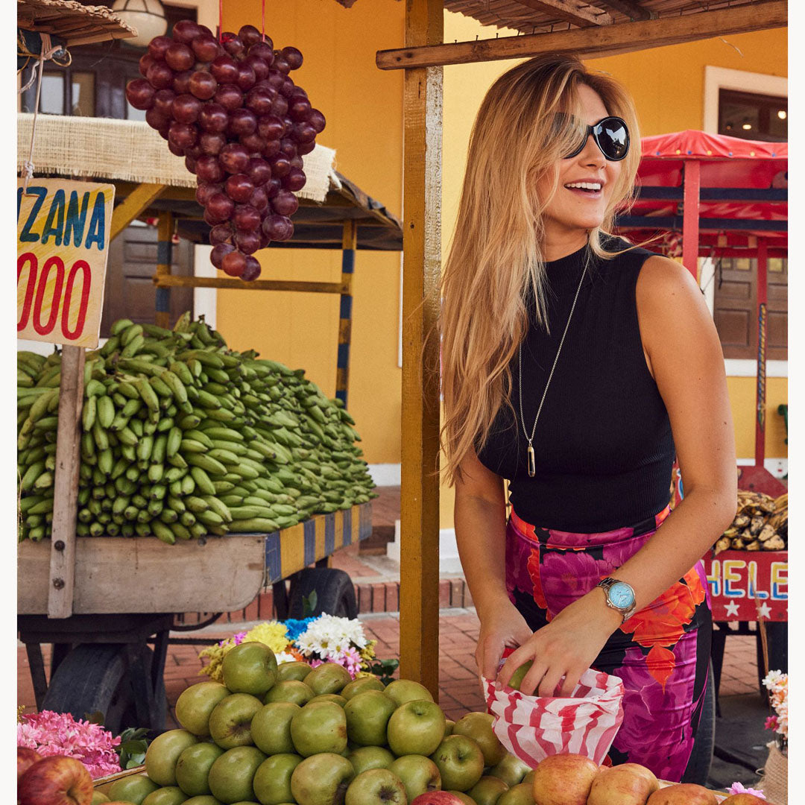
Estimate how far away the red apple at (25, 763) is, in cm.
111.7
